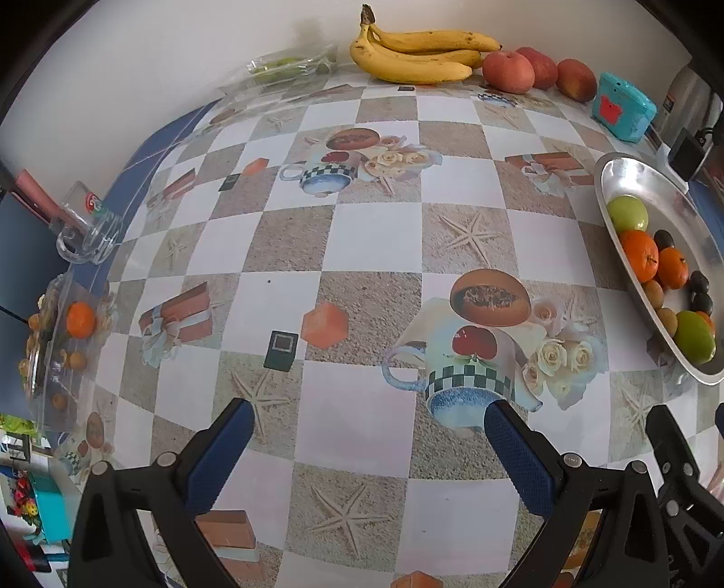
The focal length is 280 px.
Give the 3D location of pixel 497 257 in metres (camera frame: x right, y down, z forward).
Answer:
(0.089, -0.042, 0.171)

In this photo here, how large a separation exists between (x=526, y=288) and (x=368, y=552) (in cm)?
19.2

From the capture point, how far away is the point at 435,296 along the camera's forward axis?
0.168 meters

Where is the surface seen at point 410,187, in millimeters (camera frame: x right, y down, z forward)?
(35, -105, 203)

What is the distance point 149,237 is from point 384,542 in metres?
0.373

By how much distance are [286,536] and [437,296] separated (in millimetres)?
180

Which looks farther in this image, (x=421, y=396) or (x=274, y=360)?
(x=274, y=360)

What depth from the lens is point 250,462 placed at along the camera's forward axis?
14.8 centimetres

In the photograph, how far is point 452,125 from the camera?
0.739 ft

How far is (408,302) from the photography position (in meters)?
0.169

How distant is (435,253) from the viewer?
0.178 m

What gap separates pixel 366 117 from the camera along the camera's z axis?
24.8 cm

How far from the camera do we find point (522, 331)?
0.151 m

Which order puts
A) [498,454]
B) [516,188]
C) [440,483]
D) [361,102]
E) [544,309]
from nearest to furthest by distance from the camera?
[498,454] → [440,483] → [544,309] → [516,188] → [361,102]

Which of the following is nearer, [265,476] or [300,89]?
[265,476]

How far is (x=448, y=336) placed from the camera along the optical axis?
0.157 metres

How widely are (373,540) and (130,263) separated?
0.368 meters

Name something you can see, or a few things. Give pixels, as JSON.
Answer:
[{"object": "glass mug", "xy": [88, 226]}, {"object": "clear dish", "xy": [41, 362]}]
